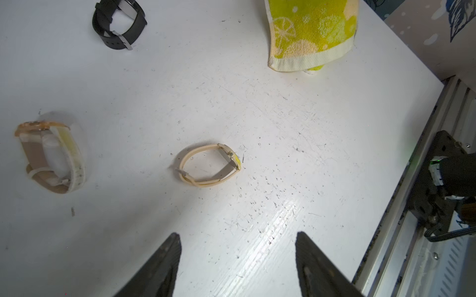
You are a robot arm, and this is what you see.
Fingertips: closer than 20 inches to the beige watch at (51, 157)? (yes/no) Yes.
Is the cream-strapped watch at (209, 164) still farther away than 9.9 inches along the line the tool tip is pointing? (yes/no) No.
Would you say the cream-strapped watch at (209, 164) is left or right of the gripper? Reply in plain English. The side of the gripper that the cream-strapped watch at (209, 164) is on is the left.
